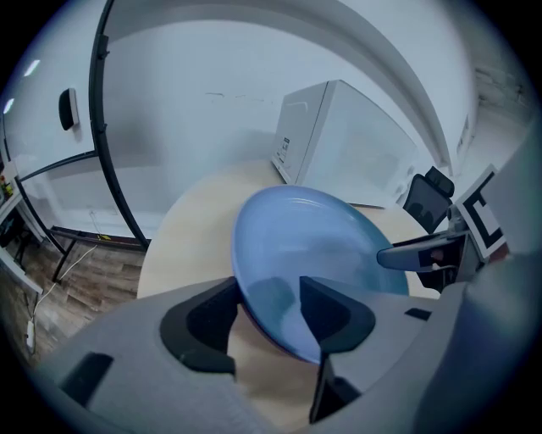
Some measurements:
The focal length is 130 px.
Operator: Estimate the distance from the camera to the blue plate at <314, 254>.
Robot: 15.1 centimetres
Operator: How far off is the surface at <327, 175> from whoever took this picture?
Robot: 24.8 centimetres
Operator: Tell me how far into the scene the surface at <183, 173> sits, measured from the camera.
Robot: 55.5 centimetres
Operator: Looking at this photo, what's the depth of the surface at <332, 149>?
Robot: 21.0 centimetres
Operator: What's the camera depth reading for the surface at <177, 269>?
Robot: 11.5 centimetres
Operator: how far apart the blue plate at <314, 254> and the surface at <277, 227>
Robot: 5.8 centimetres
Operator: How far back is the surface at <232, 131> relative to the surface at <277, 227>, as seen by the camera?
Robot: 33.5 centimetres
Operator: What's the spatial distance between the surface at <332, 149> and the surface at <177, 269>?
Robot: 29.7 centimetres
